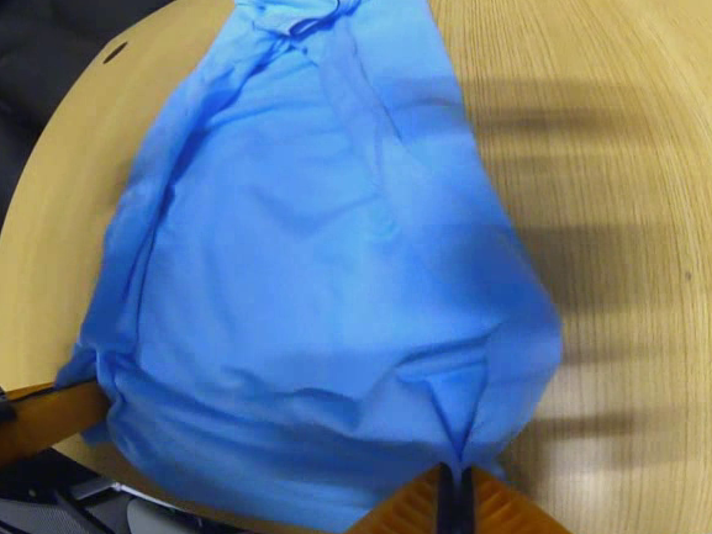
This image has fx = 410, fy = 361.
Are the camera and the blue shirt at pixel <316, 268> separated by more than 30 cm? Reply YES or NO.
NO
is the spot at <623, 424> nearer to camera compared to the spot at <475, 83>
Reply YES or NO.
YES
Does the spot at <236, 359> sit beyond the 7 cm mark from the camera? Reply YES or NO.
YES
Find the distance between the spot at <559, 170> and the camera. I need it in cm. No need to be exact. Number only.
15
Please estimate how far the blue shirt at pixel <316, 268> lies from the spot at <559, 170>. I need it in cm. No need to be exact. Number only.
12
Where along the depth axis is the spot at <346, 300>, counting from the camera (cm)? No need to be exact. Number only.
17
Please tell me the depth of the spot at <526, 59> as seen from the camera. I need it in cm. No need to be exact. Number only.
17
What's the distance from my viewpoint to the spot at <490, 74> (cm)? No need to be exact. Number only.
18
